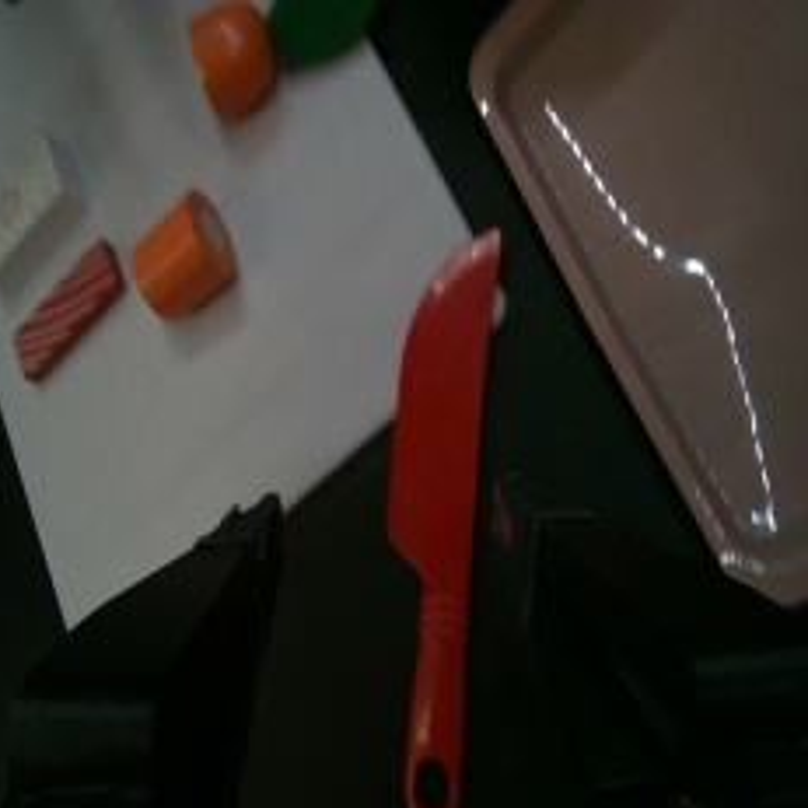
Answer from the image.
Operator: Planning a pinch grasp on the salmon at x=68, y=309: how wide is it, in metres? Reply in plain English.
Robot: The breadth of the salmon at x=68, y=309 is about 0.029 metres.
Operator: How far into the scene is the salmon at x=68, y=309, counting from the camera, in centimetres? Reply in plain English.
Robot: The distance from the camera to the salmon at x=68, y=309 is 32.0 centimetres.
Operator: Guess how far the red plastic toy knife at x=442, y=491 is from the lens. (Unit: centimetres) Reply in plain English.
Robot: In this image, the depth of the red plastic toy knife at x=442, y=491 is roughly 24.7 centimetres.
